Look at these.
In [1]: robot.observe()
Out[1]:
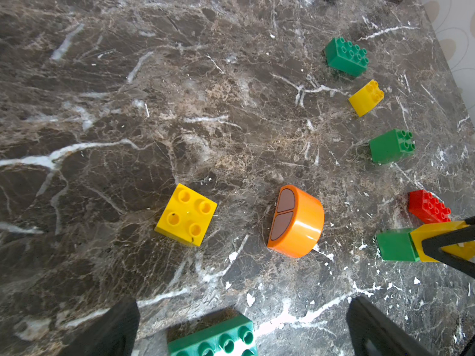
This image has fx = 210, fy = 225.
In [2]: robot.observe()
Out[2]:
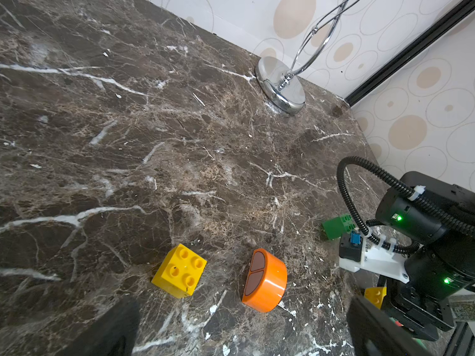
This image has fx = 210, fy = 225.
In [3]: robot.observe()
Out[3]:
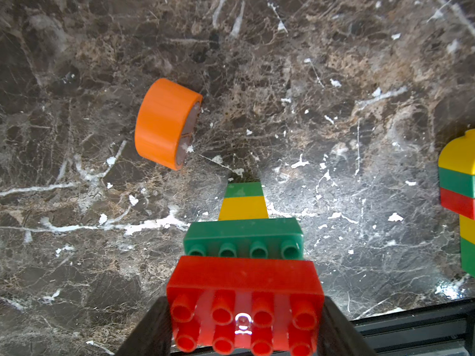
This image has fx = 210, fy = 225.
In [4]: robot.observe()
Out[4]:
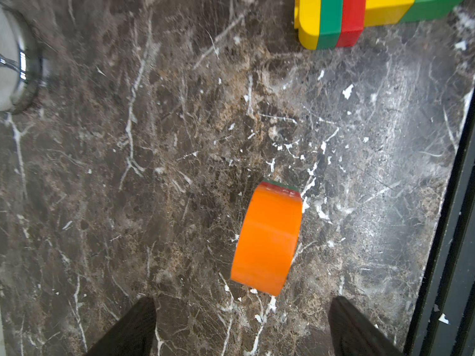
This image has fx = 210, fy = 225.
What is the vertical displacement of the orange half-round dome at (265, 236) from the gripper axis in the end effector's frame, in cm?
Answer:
1.2 cm up
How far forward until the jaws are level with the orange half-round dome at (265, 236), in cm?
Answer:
About 3.3 cm
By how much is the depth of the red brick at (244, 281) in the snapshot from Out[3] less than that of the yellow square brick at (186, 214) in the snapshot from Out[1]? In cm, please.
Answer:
5.8 cm
